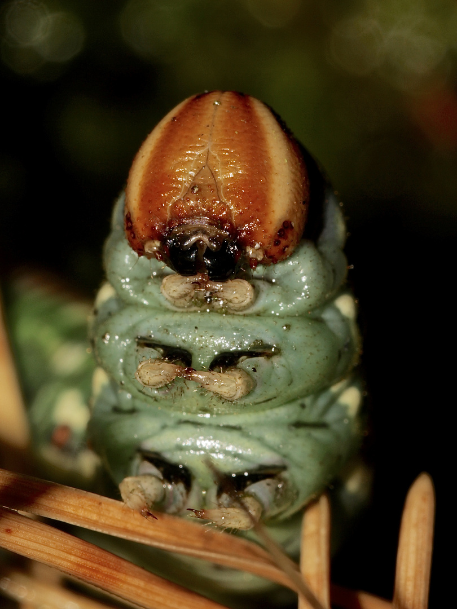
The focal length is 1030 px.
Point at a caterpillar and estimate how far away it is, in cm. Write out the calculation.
Position in the image: (225, 329)
Edge pixels: (225, 91), (229, 588)
Size in pixels = √((229 − 225)² + (588 − 91)²) = 497 px
Real size ≈ 1.4 cm
Depth = focal length × real size ÷ size in pixels = 1030 × 1.4 ÷ 497 = 2.9 cm
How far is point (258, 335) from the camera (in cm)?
2.8
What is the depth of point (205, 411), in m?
0.029
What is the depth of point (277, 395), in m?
0.029
